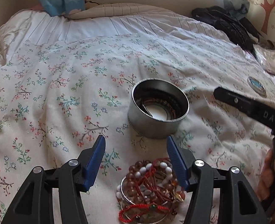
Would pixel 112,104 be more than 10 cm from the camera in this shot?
Yep

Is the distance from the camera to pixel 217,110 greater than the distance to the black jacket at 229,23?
Nope

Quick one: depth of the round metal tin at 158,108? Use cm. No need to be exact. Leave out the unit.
25

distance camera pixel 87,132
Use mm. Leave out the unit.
187

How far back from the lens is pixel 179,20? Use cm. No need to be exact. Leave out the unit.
63

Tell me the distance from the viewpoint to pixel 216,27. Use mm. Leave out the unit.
639

